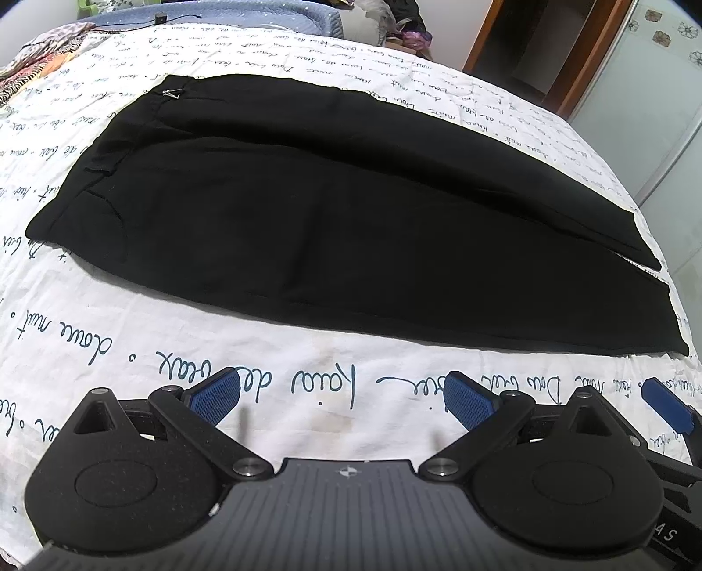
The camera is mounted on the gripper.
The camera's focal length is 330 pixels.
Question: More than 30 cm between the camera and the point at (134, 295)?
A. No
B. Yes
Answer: A

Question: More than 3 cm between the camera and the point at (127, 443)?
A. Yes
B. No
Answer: A

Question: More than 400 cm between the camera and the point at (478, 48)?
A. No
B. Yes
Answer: A

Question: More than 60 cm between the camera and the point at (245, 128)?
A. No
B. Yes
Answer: A

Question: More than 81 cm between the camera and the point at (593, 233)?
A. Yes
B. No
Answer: B

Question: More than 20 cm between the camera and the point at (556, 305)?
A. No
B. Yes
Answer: B

